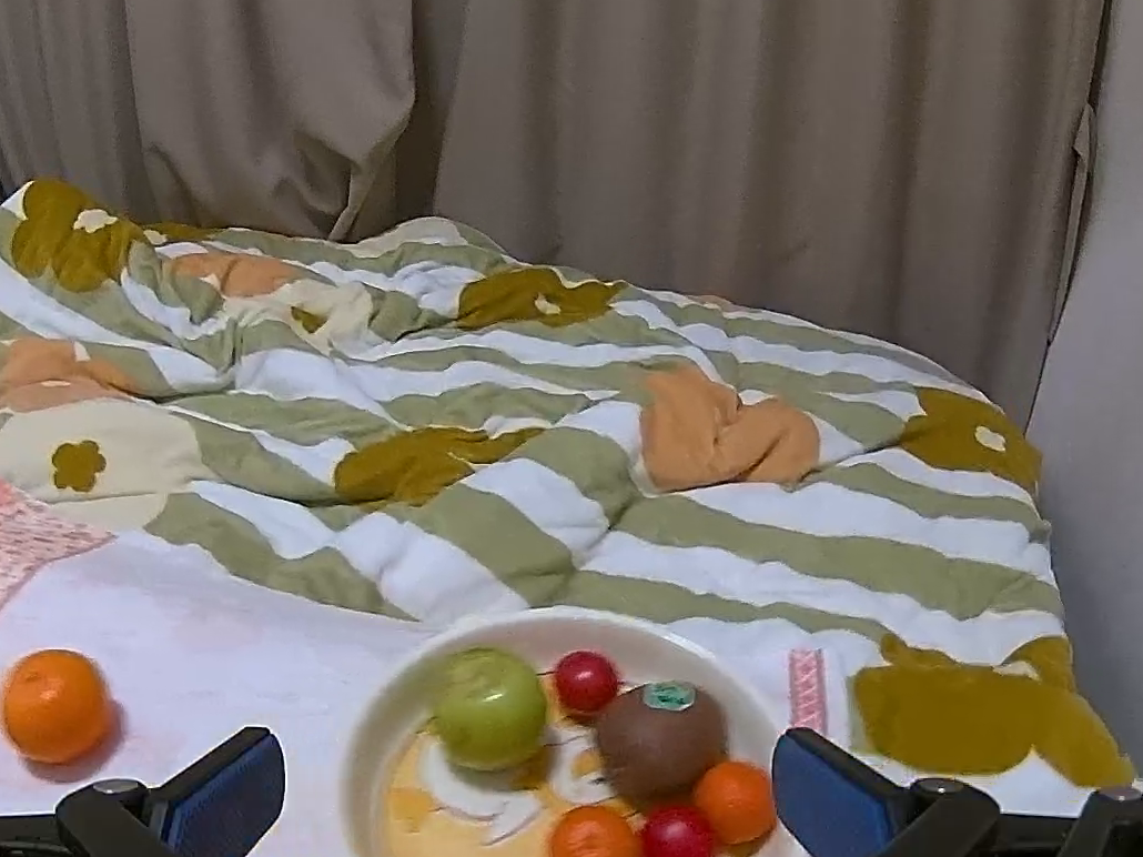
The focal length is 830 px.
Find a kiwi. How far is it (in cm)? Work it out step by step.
Position in the image: (661, 739)
Edges: (601, 762), (725, 717)
Span in the image = sqrt((725 - 601)**2 + (762 - 717)**2) = 132 px
True span ~ 5.8 cm
Depth = focal length * true span / span in the image = 830 * 5.8 / 132 = 36.5 cm
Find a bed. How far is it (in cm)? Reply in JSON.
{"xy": [512, 482], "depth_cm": 78.2}
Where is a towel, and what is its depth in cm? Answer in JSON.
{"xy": [245, 637], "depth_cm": 42.9}
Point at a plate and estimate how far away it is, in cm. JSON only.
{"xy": [390, 715], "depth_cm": 36.6}
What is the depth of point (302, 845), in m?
0.334
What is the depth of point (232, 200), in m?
1.380
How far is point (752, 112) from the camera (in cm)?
115.3
